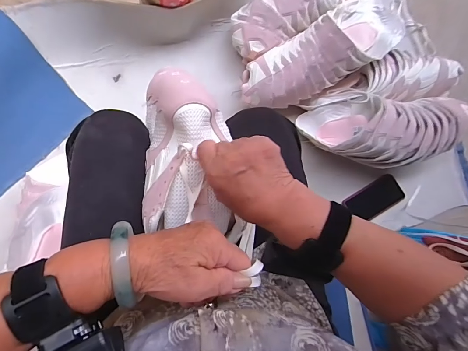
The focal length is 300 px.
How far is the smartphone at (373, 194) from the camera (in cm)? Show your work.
Edges: (352, 213), (398, 183)
True size across the view ~ 15.7 cm
Size in the image = sqrt((398 - 352)**2 + (213 - 183)**2) = 55 px
Distance = focal length * true size / size in the image = 300 * 15.7 / 55 = 85.6 cm
